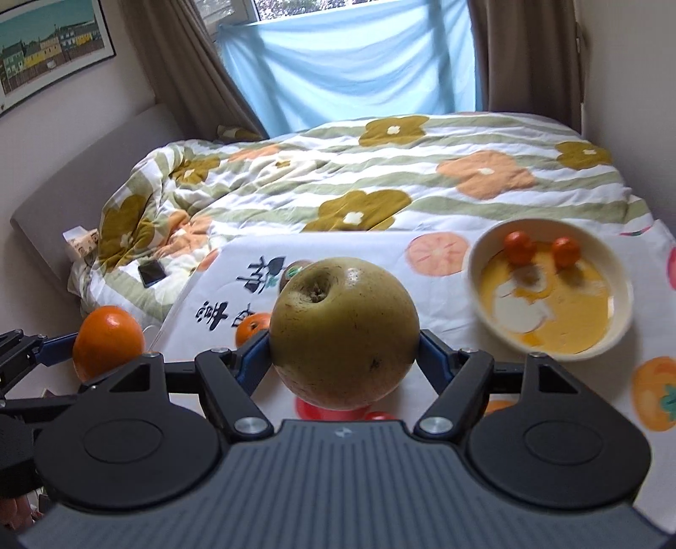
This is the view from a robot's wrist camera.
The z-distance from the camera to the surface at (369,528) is 33 millimetres.
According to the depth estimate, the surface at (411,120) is 1148 millimetres from the camera.
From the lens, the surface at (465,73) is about 1271 millimetres away.
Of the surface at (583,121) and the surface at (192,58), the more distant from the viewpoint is the surface at (192,58).
